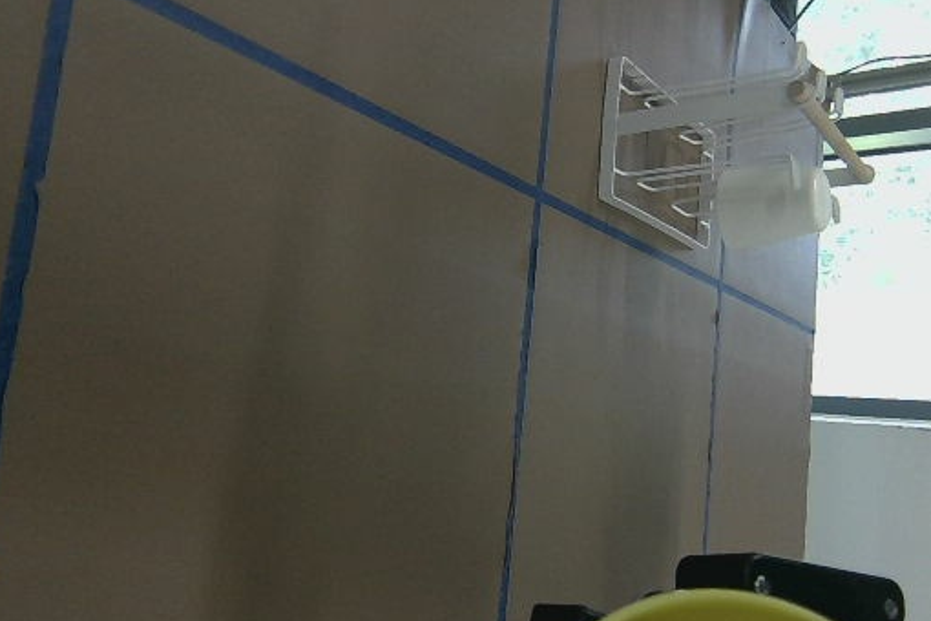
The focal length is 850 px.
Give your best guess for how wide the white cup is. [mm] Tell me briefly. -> Measured across, the white cup comes to 95 millimetres.
